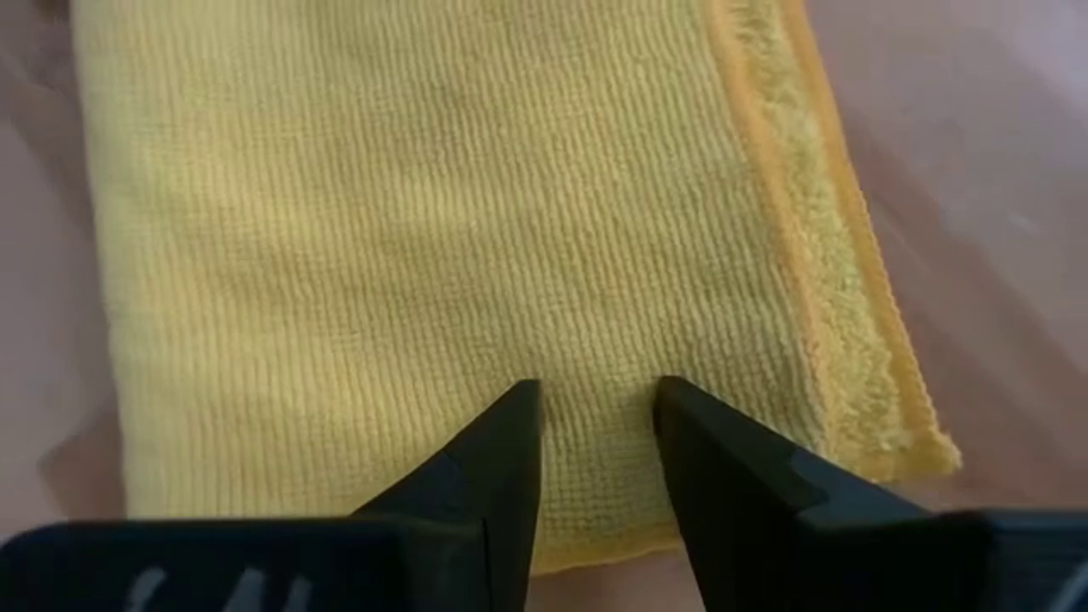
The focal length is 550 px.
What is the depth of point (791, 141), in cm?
11.6
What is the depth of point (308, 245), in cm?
11.9
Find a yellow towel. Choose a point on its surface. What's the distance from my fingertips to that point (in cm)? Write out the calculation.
Where the fingertips would meet: at (600, 402), depth ~ 10.9 cm
Yellow towel: at (447, 198), depth ~ 11.8 cm
Forward = object depth - fingertip depth = 11.8 - 10.9 = 0.9 cm
Right of the fingertips ~ -3.2 cm
Down from the fingertips ~ -4.2 cm
Straight-line distance = sqrt(forward**2 + right**2 + down**2) = sqrt(0.9**2 + (-3.2)**2 + (-4.2)**2) = 5.4 cm
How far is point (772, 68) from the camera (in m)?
0.12
